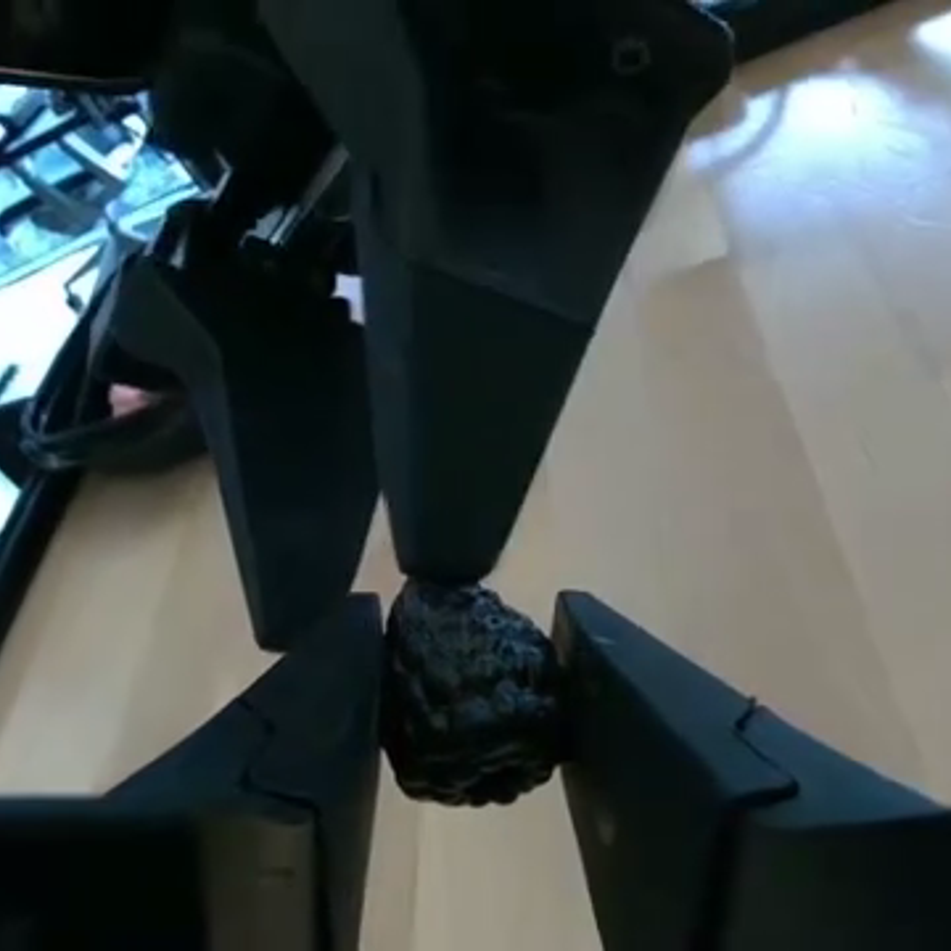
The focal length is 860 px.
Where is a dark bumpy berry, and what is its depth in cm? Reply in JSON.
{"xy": [468, 693], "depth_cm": 9.3}
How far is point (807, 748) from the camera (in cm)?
6.6
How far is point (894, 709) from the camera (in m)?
0.221
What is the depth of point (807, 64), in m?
0.463
